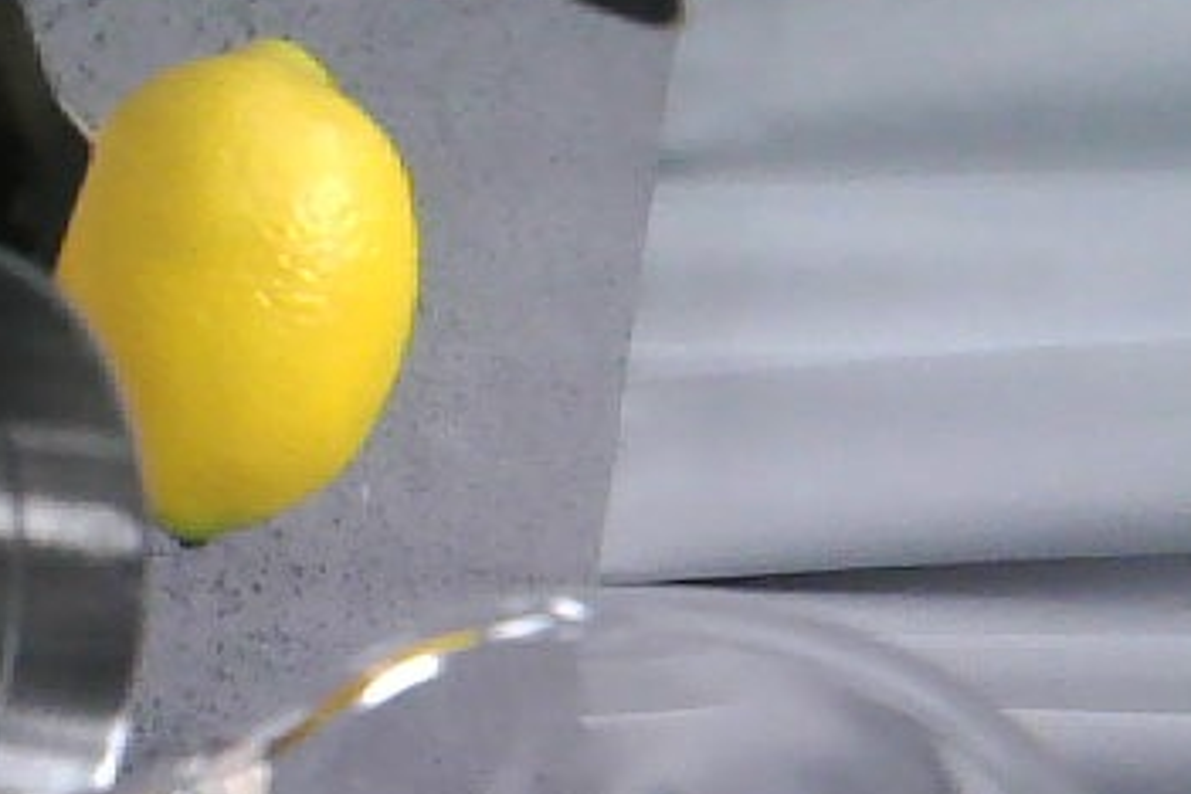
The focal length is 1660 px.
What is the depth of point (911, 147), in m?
0.719
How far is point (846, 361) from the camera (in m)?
0.669
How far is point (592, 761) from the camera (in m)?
0.106
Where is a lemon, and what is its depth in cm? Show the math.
Location: (242, 239)
Edges: (170, 72), (335, 474)
Size in pixels = √((335 − 170)² + (474 − 72)²) = 435 px
True size ≈ 7.4 cm
Depth = focal length × true size ÷ size in pixels = 1660 × 7.4 ÷ 435 = 28.2 cm
